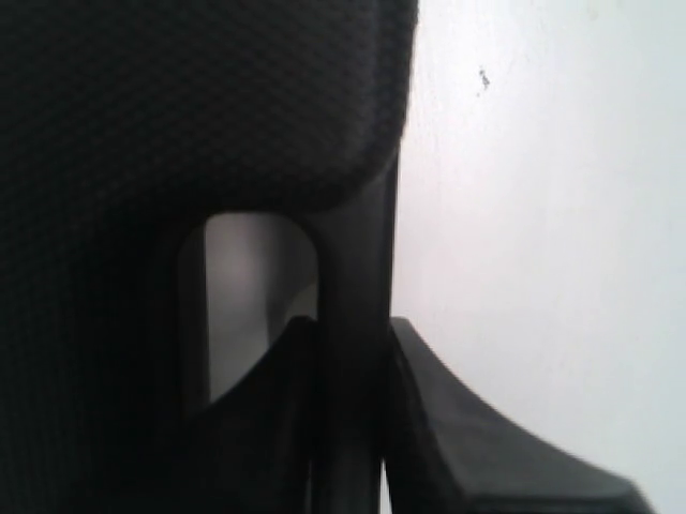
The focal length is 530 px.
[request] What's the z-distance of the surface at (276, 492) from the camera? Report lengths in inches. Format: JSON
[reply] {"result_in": 2.6}
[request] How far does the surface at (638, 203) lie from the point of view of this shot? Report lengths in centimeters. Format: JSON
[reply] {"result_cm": 14.3}
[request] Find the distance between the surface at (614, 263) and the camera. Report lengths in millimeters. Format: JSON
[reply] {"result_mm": 147}
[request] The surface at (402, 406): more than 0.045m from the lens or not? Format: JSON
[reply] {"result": true}
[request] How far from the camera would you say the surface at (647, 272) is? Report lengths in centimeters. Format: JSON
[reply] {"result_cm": 14.9}
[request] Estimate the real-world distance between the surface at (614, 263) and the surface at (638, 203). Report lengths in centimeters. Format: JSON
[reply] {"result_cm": 1.7}
